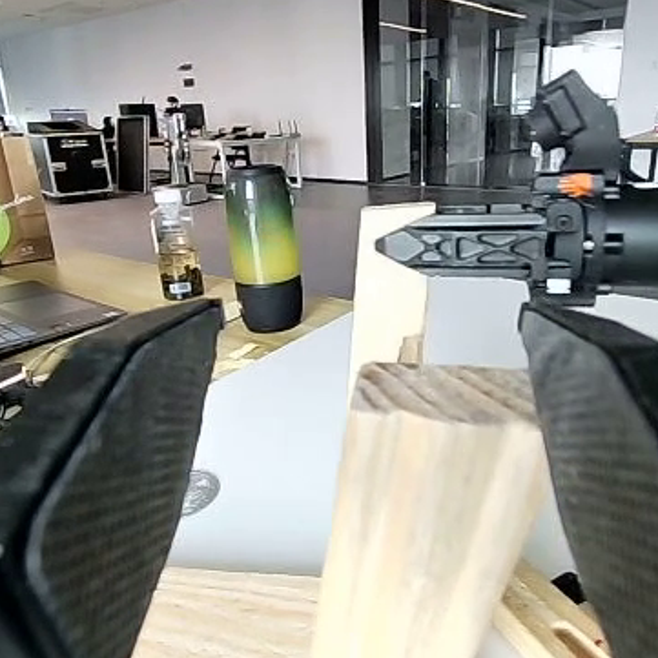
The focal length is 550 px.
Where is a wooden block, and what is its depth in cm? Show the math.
Pixel: (442, 482)
Edge pixels: (331, 534), (515, 564)
Apparent size = √((515 − 331)² + (564 − 534)²) = 186 px
Physical size ≈ 3.8 cm
Depth = focal length × physical size / apparent size = 550 × 3.8 / 186 = 11.2 cm
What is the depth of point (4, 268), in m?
1.19
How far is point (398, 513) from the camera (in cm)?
11.2
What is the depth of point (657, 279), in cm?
24.5
